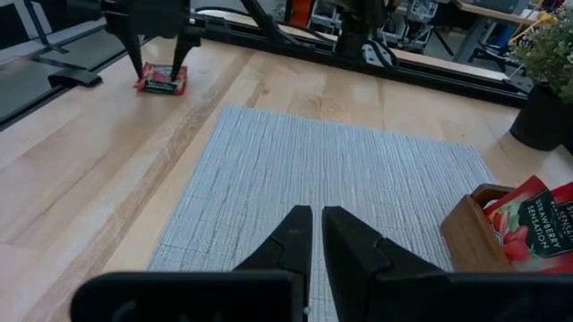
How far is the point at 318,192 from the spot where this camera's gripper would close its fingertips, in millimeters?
197

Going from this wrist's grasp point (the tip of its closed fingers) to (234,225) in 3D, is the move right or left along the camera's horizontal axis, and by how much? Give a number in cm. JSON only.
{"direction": "left", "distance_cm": 6.0}

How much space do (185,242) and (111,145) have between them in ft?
0.503

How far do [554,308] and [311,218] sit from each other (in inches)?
2.30

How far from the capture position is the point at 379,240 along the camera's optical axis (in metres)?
0.073

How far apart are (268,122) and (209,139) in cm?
8.2

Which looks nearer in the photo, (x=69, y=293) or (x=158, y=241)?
(x=69, y=293)

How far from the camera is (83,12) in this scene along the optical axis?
336 millimetres

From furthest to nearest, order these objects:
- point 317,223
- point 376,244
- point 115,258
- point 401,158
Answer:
point 401,158, point 115,258, point 317,223, point 376,244

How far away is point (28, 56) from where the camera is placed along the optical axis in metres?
1.968

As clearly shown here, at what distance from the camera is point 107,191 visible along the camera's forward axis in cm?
26.5

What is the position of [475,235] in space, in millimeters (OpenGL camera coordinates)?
(158, -64, -244)

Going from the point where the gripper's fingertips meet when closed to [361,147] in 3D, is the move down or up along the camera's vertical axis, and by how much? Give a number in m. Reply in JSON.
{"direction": "up", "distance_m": 0.036}

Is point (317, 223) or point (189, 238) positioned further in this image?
point (189, 238)

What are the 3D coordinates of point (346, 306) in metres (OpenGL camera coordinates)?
(0.015, -0.038, -0.076)

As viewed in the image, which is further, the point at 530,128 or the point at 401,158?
the point at 530,128

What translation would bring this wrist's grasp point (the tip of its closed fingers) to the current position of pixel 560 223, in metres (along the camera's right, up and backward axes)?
(0.167, -0.023, -0.080)

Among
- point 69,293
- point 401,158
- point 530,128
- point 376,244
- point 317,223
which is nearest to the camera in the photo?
point 376,244

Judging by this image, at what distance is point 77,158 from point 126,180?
60 millimetres

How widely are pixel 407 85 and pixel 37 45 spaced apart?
8.642ft

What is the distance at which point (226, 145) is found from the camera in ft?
1.109

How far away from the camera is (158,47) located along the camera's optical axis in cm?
50.1

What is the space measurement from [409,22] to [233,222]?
1.937 m

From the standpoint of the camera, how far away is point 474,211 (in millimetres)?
250

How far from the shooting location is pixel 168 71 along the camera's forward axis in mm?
418

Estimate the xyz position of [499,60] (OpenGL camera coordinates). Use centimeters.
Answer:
(200.6, 96.0, -274.5)

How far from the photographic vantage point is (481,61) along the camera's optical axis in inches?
111.33
